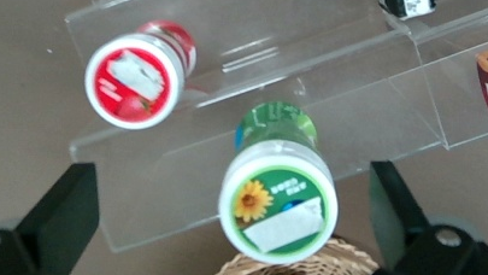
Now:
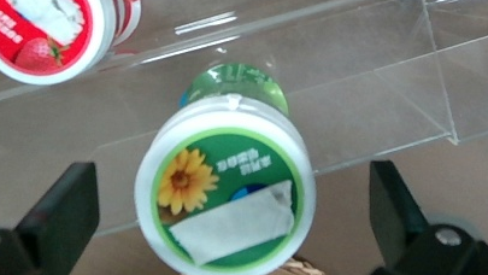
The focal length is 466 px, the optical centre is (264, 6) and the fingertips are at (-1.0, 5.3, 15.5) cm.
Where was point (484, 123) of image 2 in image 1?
[469, 132]
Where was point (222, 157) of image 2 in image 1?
[274, 185]
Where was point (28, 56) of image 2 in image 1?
[126, 109]
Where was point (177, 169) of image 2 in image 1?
[246, 193]
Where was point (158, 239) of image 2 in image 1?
[236, 238]
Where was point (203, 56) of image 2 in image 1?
[249, 93]
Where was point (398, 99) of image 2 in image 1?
[400, 119]
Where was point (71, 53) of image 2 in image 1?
[157, 106]
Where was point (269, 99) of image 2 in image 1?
[302, 135]
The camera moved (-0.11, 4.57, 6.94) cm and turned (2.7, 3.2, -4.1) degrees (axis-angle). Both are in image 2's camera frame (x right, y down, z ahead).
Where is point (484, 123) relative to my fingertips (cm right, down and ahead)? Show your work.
Same point in image 1: (469, 132)
Lens distortion: small
Without the rotation = (469, 132) rotated by (-2.7, -3.2, 4.1) degrees = (431, 166)
Disparity in x = 431 - 484 = -53 px
Pixels from centre = 431 - 264 = 167 px
Depth = (focal length * move right - pixels from centre * move ahead) / disparity = (466 * (-0.11) - 167 * 6.94) / (-53) = (-51.26 - 1158.98) / (-53) = -1210.24 / (-53) = 22.8 cm
Right of the camera: about 10.9 cm
Down from the camera: about 5.8 cm
From the fingertips = (right, down, depth) - fingertips = (10.9, 5.8, 22.8) - (-1.0, 5.3, 15.5) = (11.9, 0.5, 7.3) cm
Would the fingertips close on that exact spot? no
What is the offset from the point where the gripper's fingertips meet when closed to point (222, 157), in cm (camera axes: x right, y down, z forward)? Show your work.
Same point in image 1: (274, 185)
Lens distortion: small
Without the rotation = (274, 185) rotated by (-2.7, -3.2, 4.1) degrees = (234, 210)
Disparity in y = 210 - 157 = 53 px
Pixels from centre = 210 - 6 = 204 px
Depth = (focal length * move down - pixels from centre * move ahead) / disparity = (466 * 4.57 - 204 * 6.94) / 53 = (2129.62 - 1415.76) / 53 = 713.86 / 53 = 13.5 cm
Right of the camera = (x - centre x) * depth / focal length = (222 - 264) * 13.5 / 466 = -1.2 cm
Down from the camera = (y - centre y) * depth / focal length = (157 - 6) * 13.5 / 466 = 4.4 cm
From the fingertips = (right, down, depth) - fingertips = (-1.2, 4.4, 13.5) - (-1.0, 5.3, 15.5) = (-0.2, -0.9, -2.0) cm
Would the fingertips close on that exact spot? maybe
